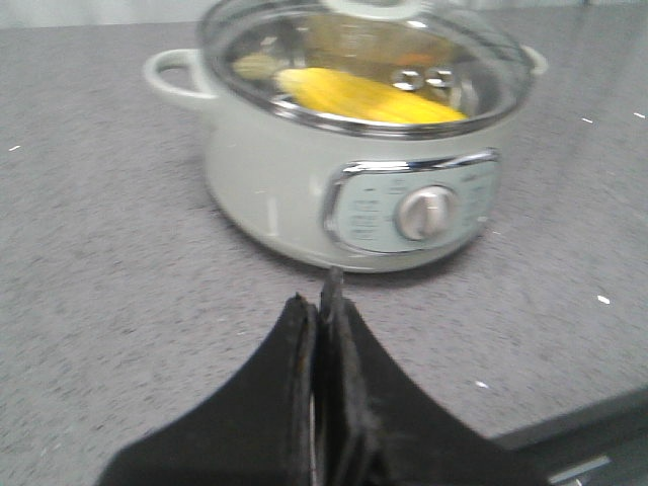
Input: Would the knob be cut away before the middle if you cropped the photo bit by bit from its left side?
[A] yes [B] no
Output: B
Input: Which would a vertical shutter slit moving right-to-left across the frame expose last, the knob or the corn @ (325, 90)?
[A] the knob [B] the corn
Output: B
Input: If this photo were flipped upside down, would the knob appear below the corn?
[A] yes [B] no
Output: B
